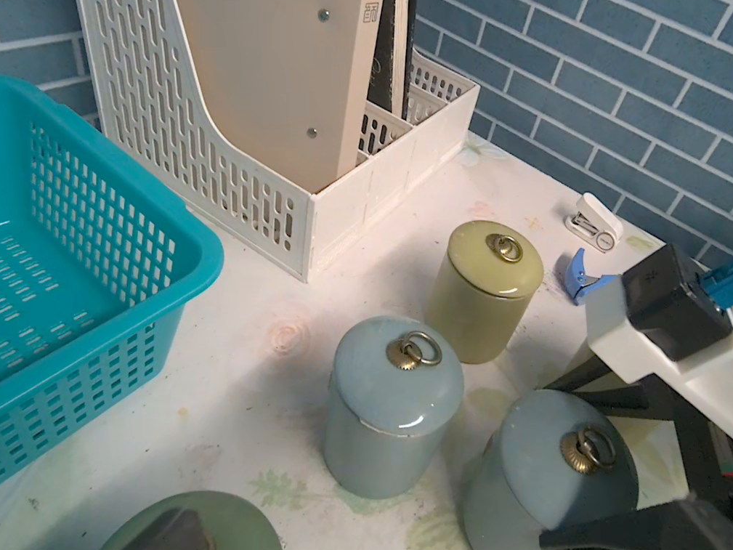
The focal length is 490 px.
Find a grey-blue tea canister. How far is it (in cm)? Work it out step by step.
Location: (398, 371)
Endpoints: (376, 499), (409, 319)
Span in pixels = sqrt((409 - 376)^2 + (499 - 319)^2) = 183 px
True span ≈ 11.0 cm
Distance = focal length * true span / span in pixels = 490 * 11.0 / 183 = 29.5 cm
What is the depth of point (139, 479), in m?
0.295
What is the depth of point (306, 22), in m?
0.351
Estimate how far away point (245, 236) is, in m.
0.450
